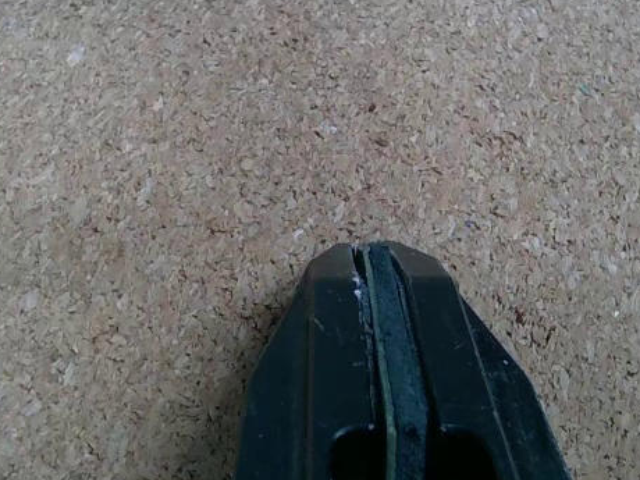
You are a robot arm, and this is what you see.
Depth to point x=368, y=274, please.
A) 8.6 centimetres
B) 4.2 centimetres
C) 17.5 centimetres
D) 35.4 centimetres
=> A)
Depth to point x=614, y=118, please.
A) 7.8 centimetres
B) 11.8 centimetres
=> B)
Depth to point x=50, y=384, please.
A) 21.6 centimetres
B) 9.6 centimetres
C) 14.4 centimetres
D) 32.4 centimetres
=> B)
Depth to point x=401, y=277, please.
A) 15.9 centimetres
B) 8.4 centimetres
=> B)
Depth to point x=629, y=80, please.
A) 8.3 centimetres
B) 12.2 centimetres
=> B)
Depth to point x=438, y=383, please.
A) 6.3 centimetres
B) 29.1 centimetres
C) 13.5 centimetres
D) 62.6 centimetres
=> A)
